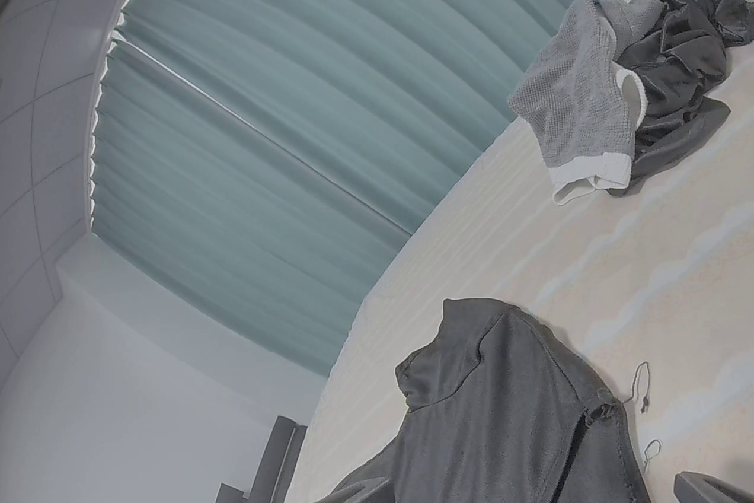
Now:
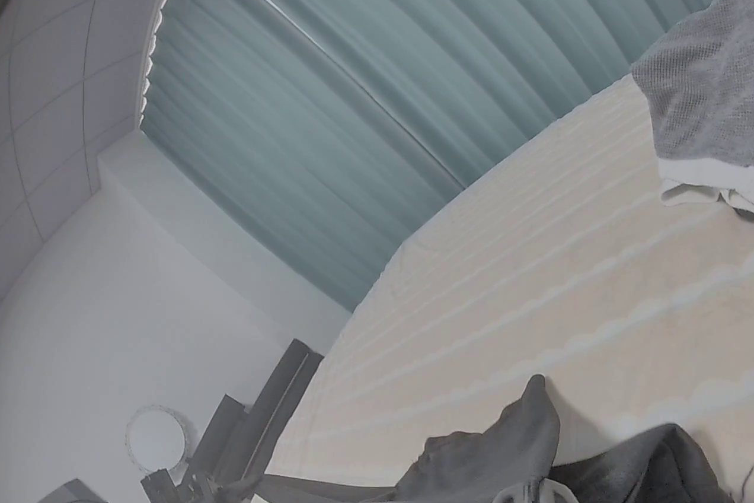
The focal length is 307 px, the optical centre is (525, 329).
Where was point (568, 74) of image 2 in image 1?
[486, 110]
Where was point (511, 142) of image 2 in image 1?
[446, 183]
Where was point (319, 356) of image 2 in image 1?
[304, 427]
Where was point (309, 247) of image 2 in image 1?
[276, 322]
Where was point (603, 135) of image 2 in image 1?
[516, 160]
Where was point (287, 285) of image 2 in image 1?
[261, 363]
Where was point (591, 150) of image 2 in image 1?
[508, 176]
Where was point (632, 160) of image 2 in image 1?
[537, 175]
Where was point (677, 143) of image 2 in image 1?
[558, 152]
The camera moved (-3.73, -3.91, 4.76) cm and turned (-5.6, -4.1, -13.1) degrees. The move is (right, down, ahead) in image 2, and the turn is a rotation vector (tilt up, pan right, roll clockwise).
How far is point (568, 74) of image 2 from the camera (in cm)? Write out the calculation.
Match in image 1: (486, 110)
Lens distortion: too large to triangulate
Depth by eye ≈ 99.1 cm
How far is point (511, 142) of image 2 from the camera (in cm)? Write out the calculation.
Match in image 1: (446, 183)
Lens distortion: too large to triangulate
Depth by eye ≈ 125.6 cm
